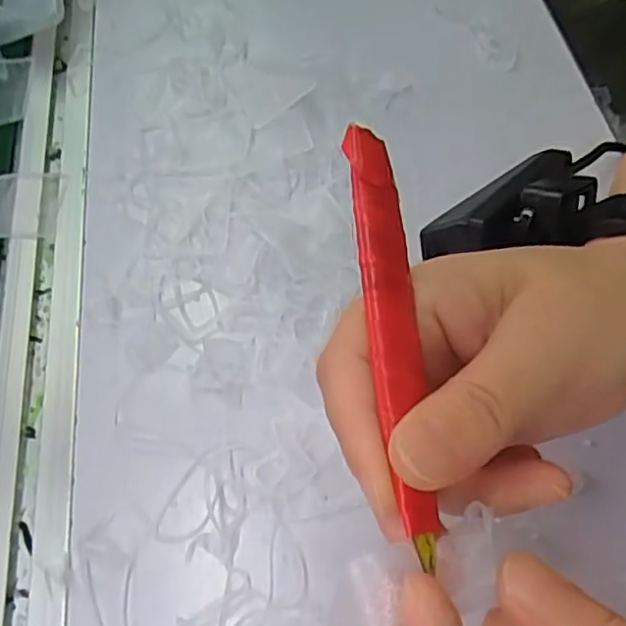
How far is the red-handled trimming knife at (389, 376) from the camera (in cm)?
16.4
